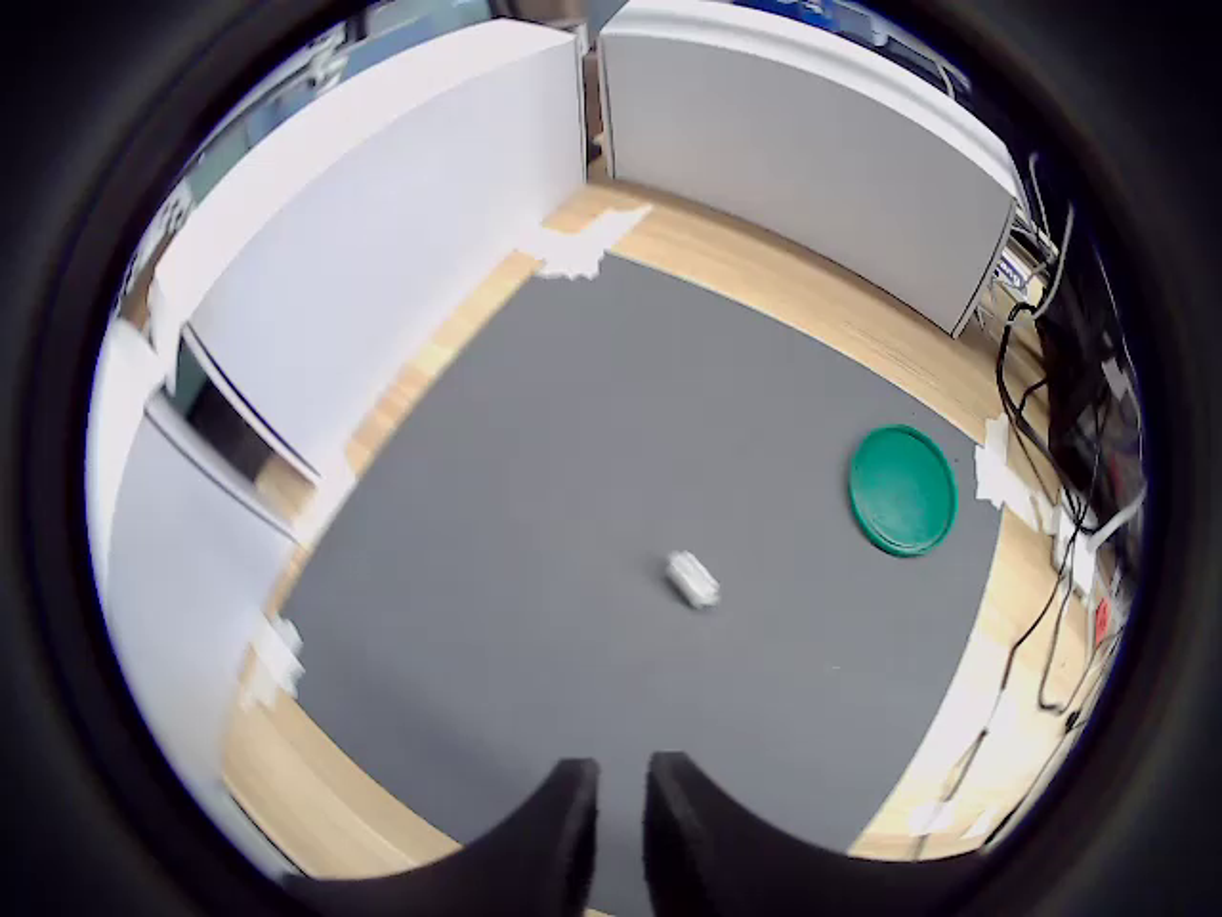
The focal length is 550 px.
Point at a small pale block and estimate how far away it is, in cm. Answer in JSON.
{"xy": [694, 575], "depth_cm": 25.3}
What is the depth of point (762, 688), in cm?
24.7
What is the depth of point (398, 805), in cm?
21.8
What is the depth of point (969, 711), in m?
0.222
